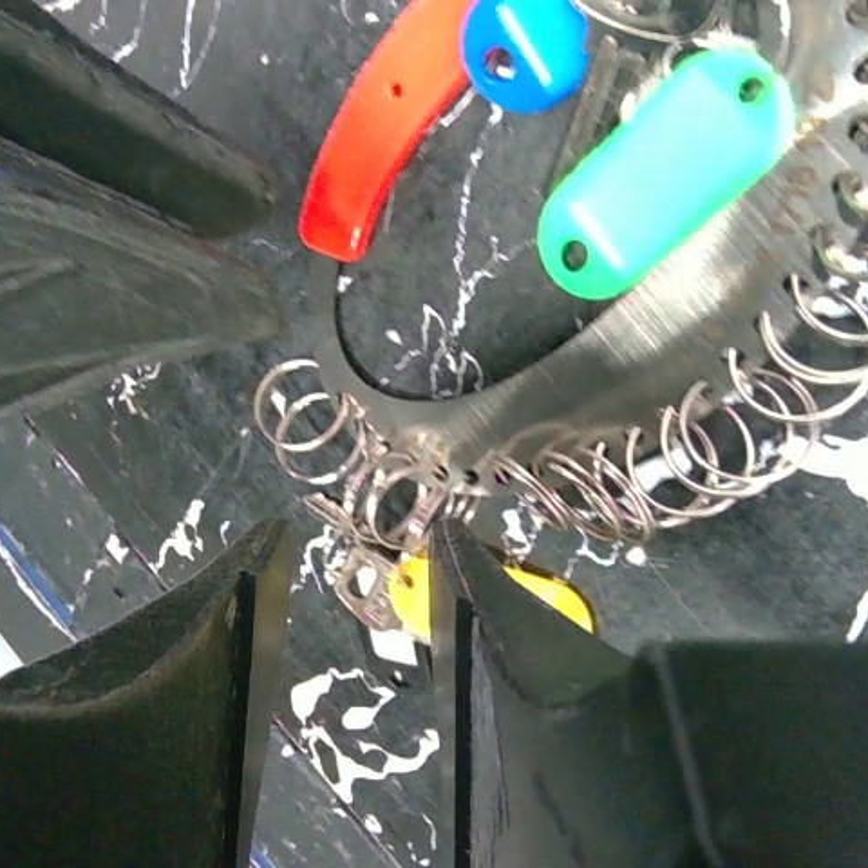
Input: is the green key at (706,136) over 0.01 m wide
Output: yes
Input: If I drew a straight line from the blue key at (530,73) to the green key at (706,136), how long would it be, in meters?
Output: 0.033 m
